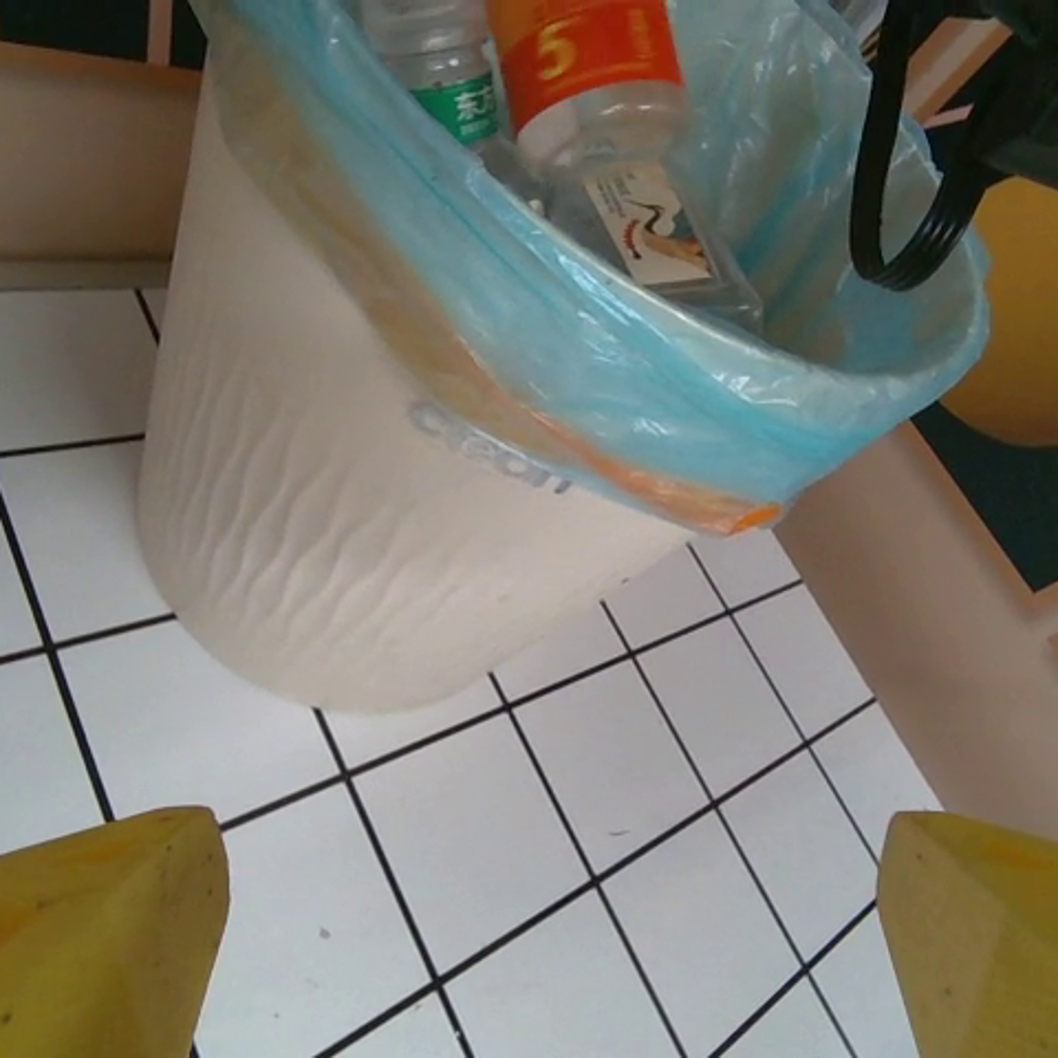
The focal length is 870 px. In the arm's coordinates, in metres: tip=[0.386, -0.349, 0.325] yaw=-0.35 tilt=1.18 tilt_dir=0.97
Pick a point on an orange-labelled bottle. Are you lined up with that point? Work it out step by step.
Orange-labelled bottle: pixel (589, 54)
Going straight down, the gripper lands: below the picture
Offset right in the picture ≈ 0.020 m
Offset up in the picture ≈ 0.226 m
Picture right, in the arm's axes = (cos(yaw), sin(yaw)) = (cos(-0.35), sin(-0.35)) = (0.939, -0.343)
Picture up, in the arm's axes = (-sin(yaw), cos(yaw)) = (0.343, 0.939)
Move = offset right × picture right + offset up × picture up = 0.020 × (0.939, -0.343) + 0.226 × (0.343, 0.939) = (0.096, 0.205) m
Target = tip + move = (0.386, -0.349) + (0.096, 0.205) = (0.482, -0.144) m
Length of the move = √(0.096² + 0.205²) = 0.226 m
Lined up (within 0.02 m)? 0.226 ≥ 0.02, so no
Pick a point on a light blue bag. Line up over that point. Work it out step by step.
Light blue bag: pixel (721, 375)
Going straight down, the gripper lands: below the picture
Offset right in the picture ≈ 0.057 m
Offset up in the picture ≈ 0.122 m
Picture right, in the arm's axes = (cos(yaw), sin(yaw)) = (cos(-0.35), sin(-0.35)) = (0.939, -0.343)
Picture up, in the arm's axes = (-sin(yaw), cos(yaw)) = (0.343, 0.939)
Move = offset right × picture right + offset up × picture up = 0.057 × (0.939, -0.343) + 0.122 × (0.343, 0.939) = (0.095, 0.095) m
Target = tip + move = (0.386, -0.349) + (0.095, 0.095) = (0.481, -0.254) m
Length of the move = √(0.095² + 0.095²) = 0.134 m
Lined up before the move (within 0.02 m)? 0.134 ≥ 0.02, so no
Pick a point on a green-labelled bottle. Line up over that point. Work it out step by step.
Green-labelled bottle: pixel (452, 91)
Going straight down, the gripper lands: below the picture
Offset right in the picture ≈ -0.004 m
Offset up in the picture ≈ 0.258 m
Picture right, in the arm's axes = (cos(yaw), sin(yaw)) = (cos(-0.35), sin(-0.35)) = (0.939, -0.343)
Picture up, in the arm's axes = (-sin(yaw), cos(yaw)) = (0.343, 0.939)
Move = offset right × picture right + offset up × picture up = -0.004 × (0.939, -0.343) + 0.258 × (0.343, 0.939) = (0.085, 0.244) m
Target = tip + move = (0.386, -0.349) + (0.085, 0.244) = (0.471, -0.105) m
Length of the move = √(0.085² + 0.244²) = 0.258 m
Lined up before the move (within 0.02 m)? 0.258 ≥ 0.02, so no
